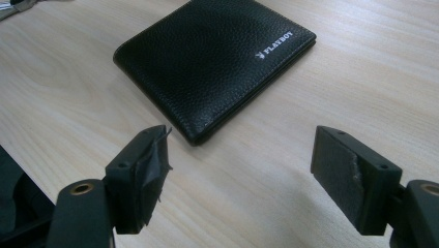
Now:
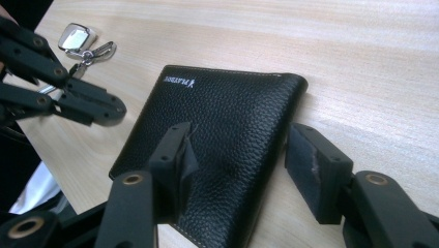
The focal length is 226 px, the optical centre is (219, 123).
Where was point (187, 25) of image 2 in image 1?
out of view
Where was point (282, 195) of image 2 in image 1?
[234, 130]
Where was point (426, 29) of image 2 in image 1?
[341, 36]
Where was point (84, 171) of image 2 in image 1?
[18, 101]
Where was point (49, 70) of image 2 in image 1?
out of view
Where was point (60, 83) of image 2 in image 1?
out of view
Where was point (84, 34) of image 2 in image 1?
out of view
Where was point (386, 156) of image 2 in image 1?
[310, 108]
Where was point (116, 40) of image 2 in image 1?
out of view
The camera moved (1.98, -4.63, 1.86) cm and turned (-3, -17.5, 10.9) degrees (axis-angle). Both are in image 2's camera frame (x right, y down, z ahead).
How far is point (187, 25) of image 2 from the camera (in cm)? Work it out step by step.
Same point in image 1: out of view, so can't triangulate
Depth ~ 20.2 cm
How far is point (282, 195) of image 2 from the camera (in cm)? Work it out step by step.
Same point in image 1: (234, 130)
Lens distortion: small
With the camera's turn undone = (234, 130) rotated by (3, 17.5, -10.9) degrees = (307, 108)
Disparity in y = 108 - 195 = -87 px
Pixels from centre = 108 - 123 = -15 px
Depth = (focal length * move down - pixels from centre * move ahead) / disparity = (226 * (-4.63) - (-15) * 1.86) / (-87) = (-1046.38 - (-27.9)) / (-87) = -1018.48 / (-87) = 11.7 cm
